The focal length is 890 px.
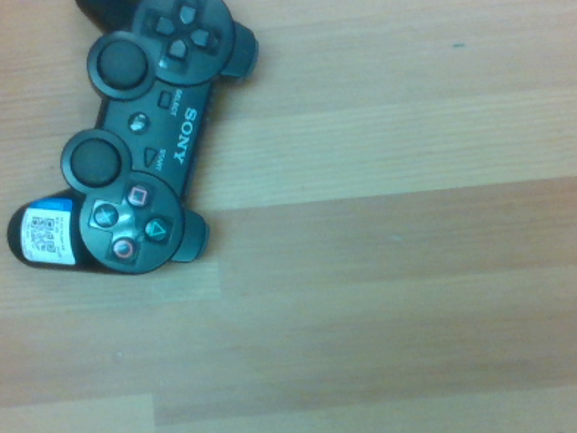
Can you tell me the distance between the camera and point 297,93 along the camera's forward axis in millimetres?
414

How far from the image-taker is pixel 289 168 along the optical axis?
414 millimetres

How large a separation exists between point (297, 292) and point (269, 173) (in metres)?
0.057

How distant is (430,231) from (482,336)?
0.054 m

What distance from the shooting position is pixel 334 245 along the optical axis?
0.413 meters

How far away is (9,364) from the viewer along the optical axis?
416 millimetres

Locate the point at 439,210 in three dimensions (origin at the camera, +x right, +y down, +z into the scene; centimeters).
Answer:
(7.0, -0.3, 41.2)

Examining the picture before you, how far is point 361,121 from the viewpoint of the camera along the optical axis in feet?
1.355

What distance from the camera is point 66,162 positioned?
377mm

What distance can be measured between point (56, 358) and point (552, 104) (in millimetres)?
258

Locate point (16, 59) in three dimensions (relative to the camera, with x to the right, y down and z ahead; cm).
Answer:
(-12.5, -7.2, 41.6)

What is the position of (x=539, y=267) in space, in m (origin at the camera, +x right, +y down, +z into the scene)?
(0.116, 0.024, 0.411)

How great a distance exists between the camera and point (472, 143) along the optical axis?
1.352 feet

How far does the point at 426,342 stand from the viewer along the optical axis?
1.348 feet

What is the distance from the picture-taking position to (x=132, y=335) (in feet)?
1.360

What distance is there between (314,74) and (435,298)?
11.8 centimetres

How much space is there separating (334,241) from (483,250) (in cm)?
6.9

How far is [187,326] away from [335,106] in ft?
0.405
